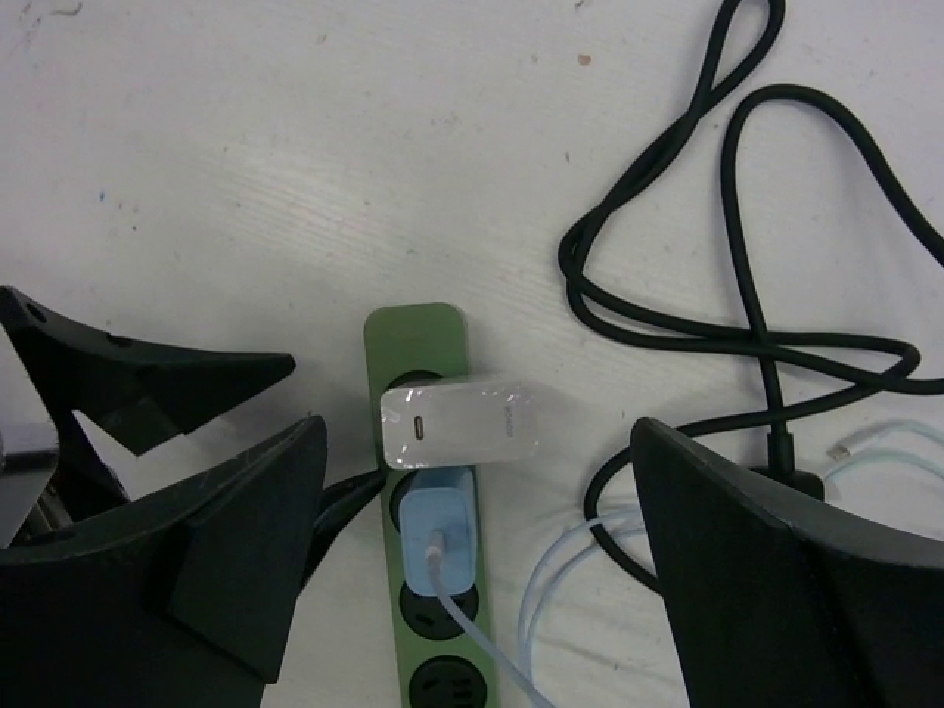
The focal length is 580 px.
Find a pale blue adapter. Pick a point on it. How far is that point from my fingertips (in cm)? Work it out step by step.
Where the fingertips would meet: pixel (478, 433), depth ≈ 14.9 cm
Pale blue adapter: pixel (437, 502), depth ≈ 22.0 cm
Ahead = object depth − fingertip depth = 22.0 − 14.9 = 7.1 cm
Right of the fingertips ≈ -1.6 cm
Down from the fingertips ≈ 3.5 cm
Distance = √(ahead² + right² + down²) = √(7.1² + (-1.6)² + 3.5²) = 8.1 cm
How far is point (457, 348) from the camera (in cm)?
26.1
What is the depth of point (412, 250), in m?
0.286
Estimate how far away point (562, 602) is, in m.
0.296
